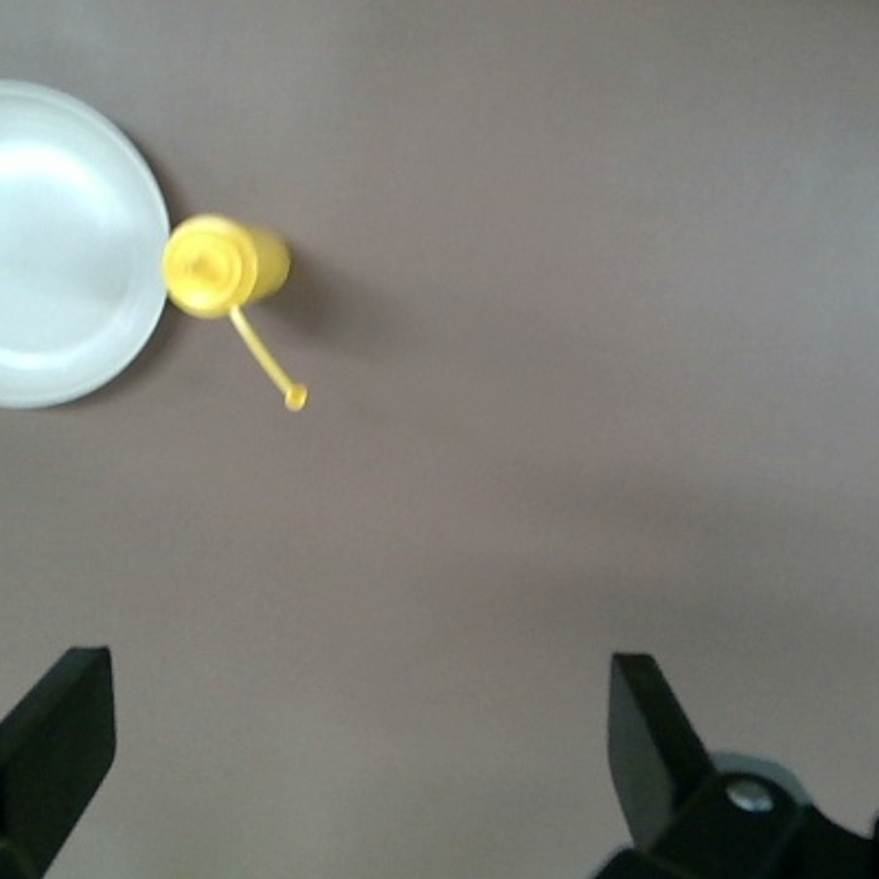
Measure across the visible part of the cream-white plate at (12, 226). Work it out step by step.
Actual size: about 20.2 cm
Edges: (9, 82), (9, 406)
Size in pixels = 406 - 82 = 324 px
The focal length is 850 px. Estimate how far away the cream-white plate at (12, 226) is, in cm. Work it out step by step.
Distance from the camera = focal length * actual size / size in pixels = 850 * 20.2 / 324 = 53.0 cm
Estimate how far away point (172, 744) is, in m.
0.608
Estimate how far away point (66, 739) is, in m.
0.131
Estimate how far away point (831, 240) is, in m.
0.563
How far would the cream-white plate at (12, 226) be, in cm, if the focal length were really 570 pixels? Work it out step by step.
Distance from the camera = focal length * actual size / size in pixels = 570 * 20.2 / 324 = 35.5 cm
